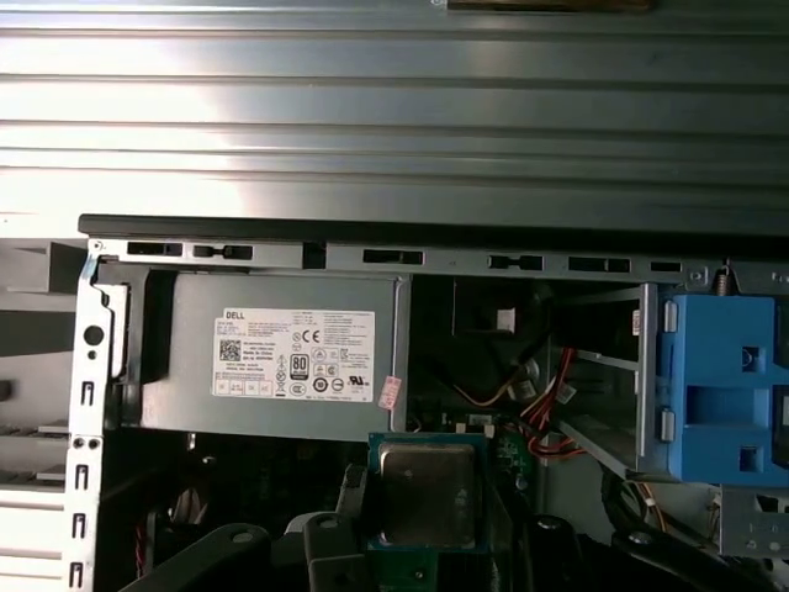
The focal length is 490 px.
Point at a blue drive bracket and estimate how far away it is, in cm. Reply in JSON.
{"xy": [721, 382], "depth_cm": 20.9}
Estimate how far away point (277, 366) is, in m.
0.233
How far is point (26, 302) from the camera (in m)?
0.399
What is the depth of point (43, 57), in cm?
41.5
